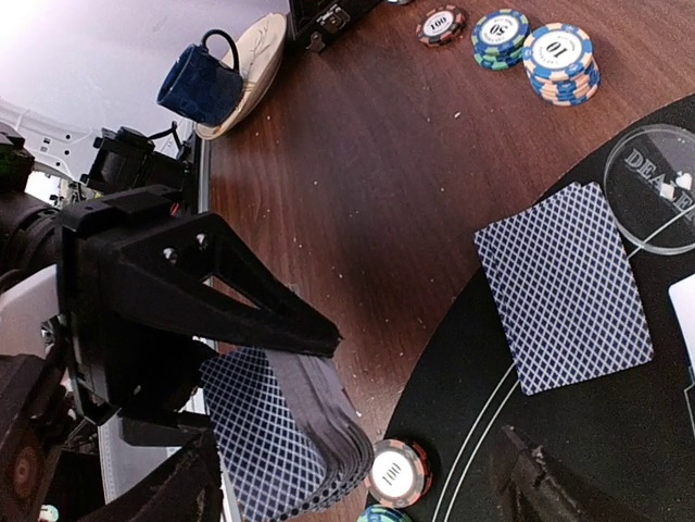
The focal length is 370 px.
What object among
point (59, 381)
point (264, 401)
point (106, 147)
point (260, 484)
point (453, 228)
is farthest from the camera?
point (106, 147)

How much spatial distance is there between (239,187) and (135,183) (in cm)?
16.6

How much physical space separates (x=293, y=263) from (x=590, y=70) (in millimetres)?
240

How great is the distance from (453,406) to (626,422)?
8.6cm

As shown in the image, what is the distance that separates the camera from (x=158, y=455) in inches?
14.91

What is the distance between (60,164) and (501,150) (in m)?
0.45

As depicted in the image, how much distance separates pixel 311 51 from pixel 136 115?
41.1 centimetres

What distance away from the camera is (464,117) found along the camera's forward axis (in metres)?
0.21

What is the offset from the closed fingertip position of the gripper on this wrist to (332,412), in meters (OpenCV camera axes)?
(-0.007, -0.011, 0.006)

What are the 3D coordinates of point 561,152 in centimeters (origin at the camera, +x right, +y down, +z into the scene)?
(10.9, -5.5, 16.5)

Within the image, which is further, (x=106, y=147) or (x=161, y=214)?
(x=106, y=147)

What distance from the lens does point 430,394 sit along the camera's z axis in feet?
0.59

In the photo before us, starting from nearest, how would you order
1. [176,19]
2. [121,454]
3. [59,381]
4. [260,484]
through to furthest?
1. [59,381]
2. [260,484]
3. [176,19]
4. [121,454]

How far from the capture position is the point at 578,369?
0.14 m

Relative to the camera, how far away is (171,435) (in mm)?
123

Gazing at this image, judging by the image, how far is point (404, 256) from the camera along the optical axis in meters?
0.22

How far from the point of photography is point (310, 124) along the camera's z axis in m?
0.32

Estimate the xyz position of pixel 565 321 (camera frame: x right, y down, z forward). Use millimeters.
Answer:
(94, 28, 144)

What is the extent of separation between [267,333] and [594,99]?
19.6 cm

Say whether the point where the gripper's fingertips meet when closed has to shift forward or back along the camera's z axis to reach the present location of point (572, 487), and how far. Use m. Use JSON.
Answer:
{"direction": "back", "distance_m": 0.035}

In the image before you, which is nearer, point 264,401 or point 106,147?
point 264,401

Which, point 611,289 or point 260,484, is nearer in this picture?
point 260,484

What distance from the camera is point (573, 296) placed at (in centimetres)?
14.4

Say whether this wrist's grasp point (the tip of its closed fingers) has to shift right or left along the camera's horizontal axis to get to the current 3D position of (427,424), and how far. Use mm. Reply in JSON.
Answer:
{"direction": "right", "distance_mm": 37}

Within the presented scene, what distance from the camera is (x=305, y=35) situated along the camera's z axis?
323mm

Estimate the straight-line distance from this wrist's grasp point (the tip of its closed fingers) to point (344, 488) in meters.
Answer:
0.02

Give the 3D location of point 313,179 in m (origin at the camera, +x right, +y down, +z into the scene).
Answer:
(-0.032, -0.063, 0.293)
